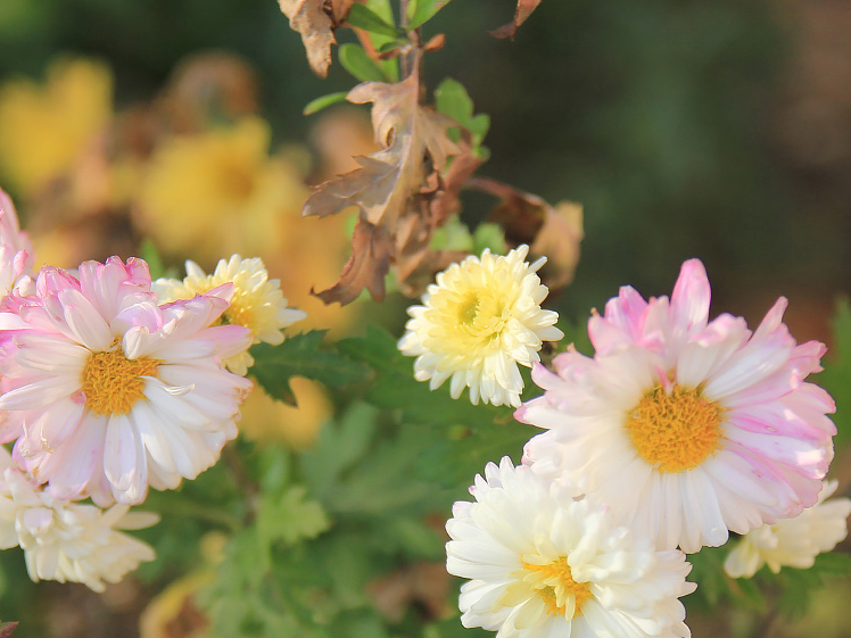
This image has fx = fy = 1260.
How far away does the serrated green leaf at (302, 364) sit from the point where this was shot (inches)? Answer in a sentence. In camera coordinates, the serrated green leaf at (302, 364) has a depth of 9.9 inches.
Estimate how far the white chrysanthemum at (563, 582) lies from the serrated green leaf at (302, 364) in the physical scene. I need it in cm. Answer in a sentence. The distance of the serrated green leaf at (302, 364) from the white chrysanthemum at (563, 582) is about 7.0 centimetres.
